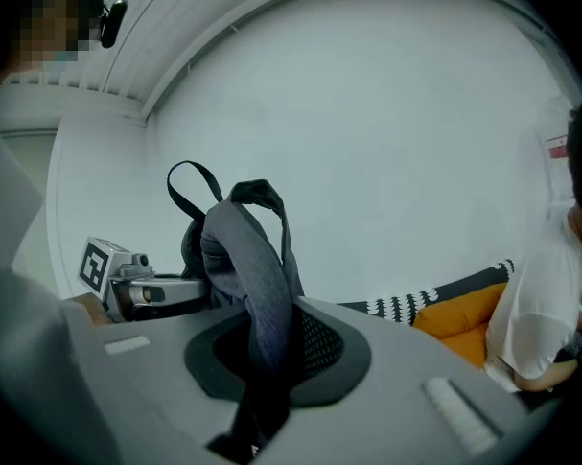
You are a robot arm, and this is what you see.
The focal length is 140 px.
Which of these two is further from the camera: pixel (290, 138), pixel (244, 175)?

It's pixel (244, 175).

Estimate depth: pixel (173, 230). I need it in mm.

1143 millimeters from the camera.

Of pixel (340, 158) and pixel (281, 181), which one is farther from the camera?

It's pixel (281, 181).

